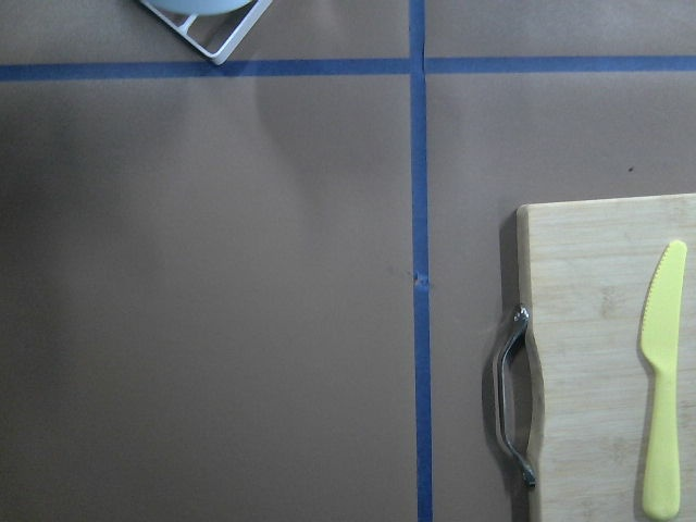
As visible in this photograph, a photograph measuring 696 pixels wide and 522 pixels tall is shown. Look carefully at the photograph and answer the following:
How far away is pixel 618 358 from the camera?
30.8 centimetres

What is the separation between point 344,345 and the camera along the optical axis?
1.046ft

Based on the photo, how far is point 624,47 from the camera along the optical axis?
0.32 meters

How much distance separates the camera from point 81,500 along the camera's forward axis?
12.34 inches

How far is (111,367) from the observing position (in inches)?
12.31

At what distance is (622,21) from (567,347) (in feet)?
0.69

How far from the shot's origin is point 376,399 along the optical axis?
320 mm

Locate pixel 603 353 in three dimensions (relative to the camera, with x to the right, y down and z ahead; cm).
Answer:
(15.5, 5.5, 30.8)

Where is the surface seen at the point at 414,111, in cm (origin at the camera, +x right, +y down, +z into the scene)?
(4.1, -9.5, 31.7)

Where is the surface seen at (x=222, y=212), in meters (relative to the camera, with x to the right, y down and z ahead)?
(-0.078, -0.032, 0.314)

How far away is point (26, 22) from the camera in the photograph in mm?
306

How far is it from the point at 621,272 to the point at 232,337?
0.24 metres

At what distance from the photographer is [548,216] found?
306mm

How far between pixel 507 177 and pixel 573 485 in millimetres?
194

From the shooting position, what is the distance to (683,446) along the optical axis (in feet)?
1.02

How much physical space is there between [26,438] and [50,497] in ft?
0.13

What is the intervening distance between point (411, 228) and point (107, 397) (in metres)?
0.22

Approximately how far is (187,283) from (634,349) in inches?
10.93
